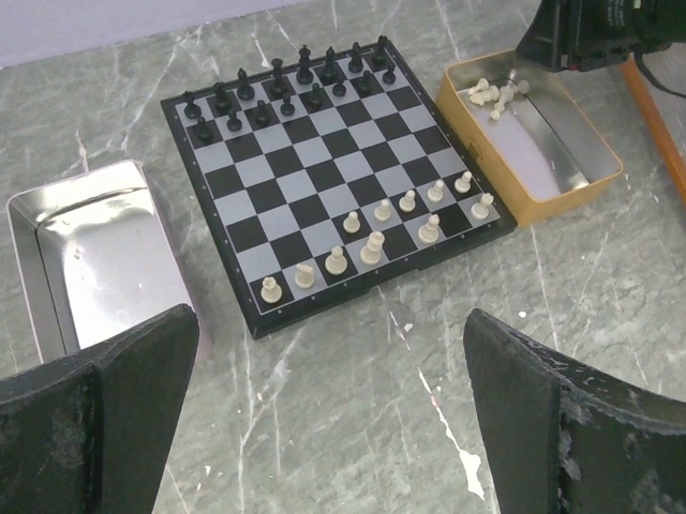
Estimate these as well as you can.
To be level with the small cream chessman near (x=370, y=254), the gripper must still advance 19.4 centimeters.
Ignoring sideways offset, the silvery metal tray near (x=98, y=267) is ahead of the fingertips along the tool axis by 18.2 centimeters.
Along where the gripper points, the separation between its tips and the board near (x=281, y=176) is 27.9 centimeters.
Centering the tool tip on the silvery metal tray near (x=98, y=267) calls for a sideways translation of 22.8 centimeters left.
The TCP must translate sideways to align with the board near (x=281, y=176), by 6.4 centimeters left.
